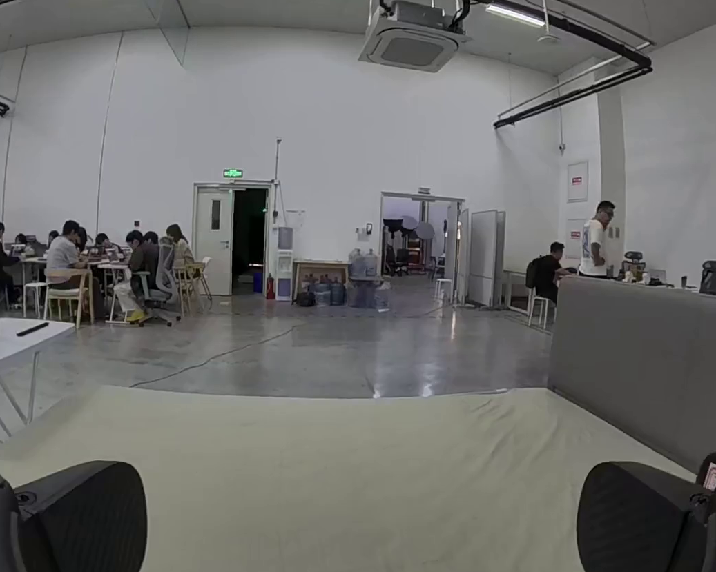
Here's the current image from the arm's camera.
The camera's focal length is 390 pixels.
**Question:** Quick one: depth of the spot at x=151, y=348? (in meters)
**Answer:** 3.465 meters.

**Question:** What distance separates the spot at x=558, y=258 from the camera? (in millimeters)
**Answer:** 5171 millimeters or so.

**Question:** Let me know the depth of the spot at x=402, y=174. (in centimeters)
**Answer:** The depth is 723.8 centimeters.

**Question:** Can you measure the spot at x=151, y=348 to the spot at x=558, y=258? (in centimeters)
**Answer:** 526.1 centimeters

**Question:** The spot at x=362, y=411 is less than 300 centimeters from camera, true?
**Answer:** Yes

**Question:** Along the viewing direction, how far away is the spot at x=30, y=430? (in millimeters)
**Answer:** 870 millimeters from the camera.

